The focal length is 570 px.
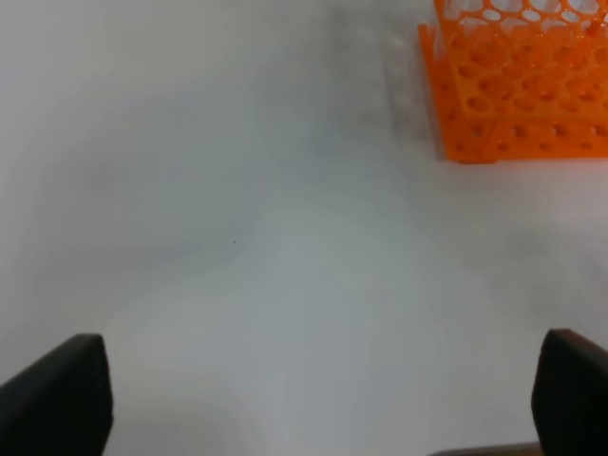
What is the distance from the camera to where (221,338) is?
0.35m

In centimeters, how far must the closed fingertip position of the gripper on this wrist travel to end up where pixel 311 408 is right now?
22.1

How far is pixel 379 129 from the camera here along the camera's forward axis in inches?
18.16

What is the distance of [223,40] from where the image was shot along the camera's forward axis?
50.4cm

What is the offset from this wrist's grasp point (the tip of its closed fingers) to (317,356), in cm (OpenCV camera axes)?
(0.2, 4.6, 22.6)

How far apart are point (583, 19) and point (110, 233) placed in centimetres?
41.4

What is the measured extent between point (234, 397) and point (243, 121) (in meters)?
0.22

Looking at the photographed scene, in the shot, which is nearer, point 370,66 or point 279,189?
point 279,189

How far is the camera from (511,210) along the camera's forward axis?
0.43m

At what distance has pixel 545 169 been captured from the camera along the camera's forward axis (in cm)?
45.4

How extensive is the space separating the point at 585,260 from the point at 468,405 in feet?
0.48

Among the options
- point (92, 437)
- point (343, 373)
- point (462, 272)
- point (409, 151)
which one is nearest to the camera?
point (92, 437)

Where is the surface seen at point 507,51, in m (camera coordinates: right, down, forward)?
(0.155, -0.140, 0.453)

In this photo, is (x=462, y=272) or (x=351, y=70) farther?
(x=351, y=70)

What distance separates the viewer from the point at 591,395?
97 millimetres

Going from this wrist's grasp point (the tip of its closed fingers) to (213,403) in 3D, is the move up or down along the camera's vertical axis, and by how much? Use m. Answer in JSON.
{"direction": "down", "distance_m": 0.068}

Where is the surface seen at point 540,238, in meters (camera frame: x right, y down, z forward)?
(0.166, 0.006, 0.417)

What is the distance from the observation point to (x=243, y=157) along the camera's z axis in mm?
433

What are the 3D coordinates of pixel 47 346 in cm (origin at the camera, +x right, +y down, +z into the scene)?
(-15.1, 6.7, 33.7)

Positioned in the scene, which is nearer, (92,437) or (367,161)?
(92,437)

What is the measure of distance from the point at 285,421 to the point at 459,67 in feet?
0.94

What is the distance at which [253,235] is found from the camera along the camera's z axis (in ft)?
1.29

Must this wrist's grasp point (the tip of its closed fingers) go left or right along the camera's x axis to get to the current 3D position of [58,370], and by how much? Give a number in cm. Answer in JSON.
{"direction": "left", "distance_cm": 4.8}

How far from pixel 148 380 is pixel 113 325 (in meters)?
0.04

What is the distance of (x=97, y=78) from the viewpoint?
465 mm

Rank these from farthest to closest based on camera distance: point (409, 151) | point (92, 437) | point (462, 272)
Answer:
point (409, 151), point (462, 272), point (92, 437)

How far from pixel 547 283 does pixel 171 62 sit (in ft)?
1.11
